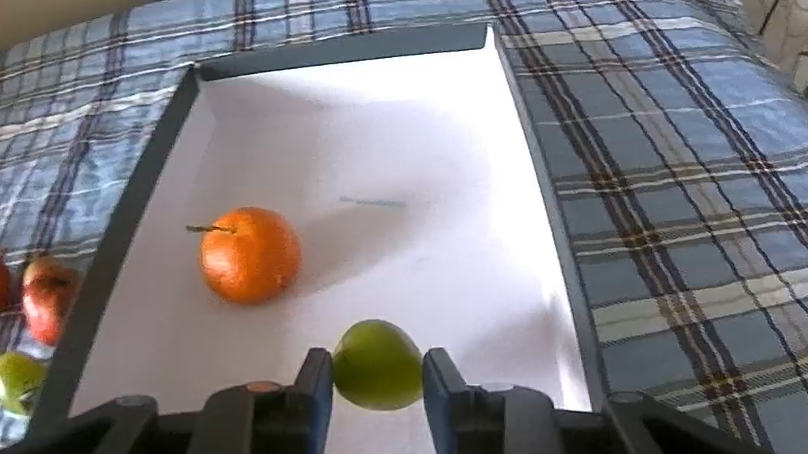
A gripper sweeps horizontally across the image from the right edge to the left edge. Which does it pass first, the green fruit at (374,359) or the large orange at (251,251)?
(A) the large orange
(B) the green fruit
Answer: B
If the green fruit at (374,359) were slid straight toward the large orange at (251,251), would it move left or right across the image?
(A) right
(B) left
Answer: B
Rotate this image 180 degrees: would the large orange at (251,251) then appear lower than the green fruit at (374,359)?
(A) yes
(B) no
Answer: A
